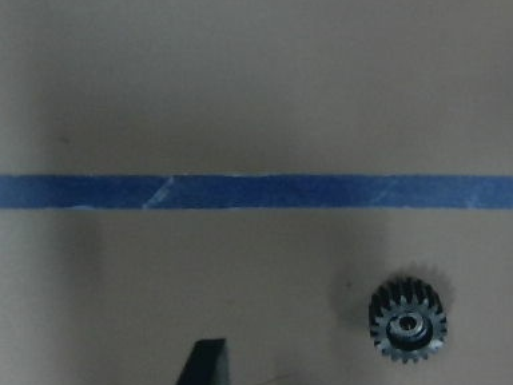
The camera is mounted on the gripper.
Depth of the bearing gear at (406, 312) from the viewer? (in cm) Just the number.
17.4
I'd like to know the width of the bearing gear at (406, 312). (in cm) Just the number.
2.1
